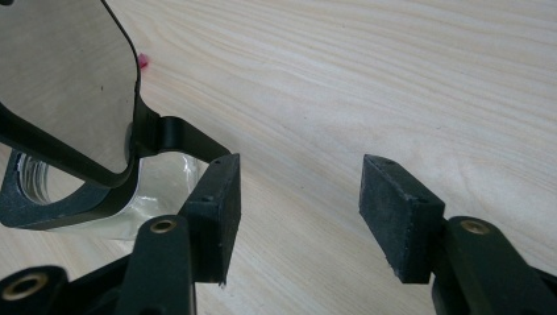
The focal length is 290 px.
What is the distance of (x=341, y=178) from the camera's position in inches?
7.46

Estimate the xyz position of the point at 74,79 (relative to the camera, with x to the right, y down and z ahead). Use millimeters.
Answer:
(-64, -24, 89)

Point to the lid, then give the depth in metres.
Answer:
(57, 79), 0.082 metres

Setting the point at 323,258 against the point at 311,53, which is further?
the point at 311,53

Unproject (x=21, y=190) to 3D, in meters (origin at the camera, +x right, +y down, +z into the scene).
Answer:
(-0.133, 0.017, 0.146)

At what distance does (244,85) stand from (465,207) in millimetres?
179

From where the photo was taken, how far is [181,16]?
289 mm

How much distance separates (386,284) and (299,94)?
141 mm

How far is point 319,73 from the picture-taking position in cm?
22.3

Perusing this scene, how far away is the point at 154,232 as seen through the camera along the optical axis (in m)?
0.066

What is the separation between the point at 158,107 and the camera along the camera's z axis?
0.254m

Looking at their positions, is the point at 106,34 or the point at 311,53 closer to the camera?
the point at 106,34

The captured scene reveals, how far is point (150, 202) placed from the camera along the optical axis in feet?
0.717

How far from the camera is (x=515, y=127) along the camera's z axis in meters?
0.173

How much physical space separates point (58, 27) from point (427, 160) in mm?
190

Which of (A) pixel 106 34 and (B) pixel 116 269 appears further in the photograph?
(A) pixel 106 34

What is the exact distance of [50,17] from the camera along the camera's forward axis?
8.3cm

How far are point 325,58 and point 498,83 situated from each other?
117 millimetres
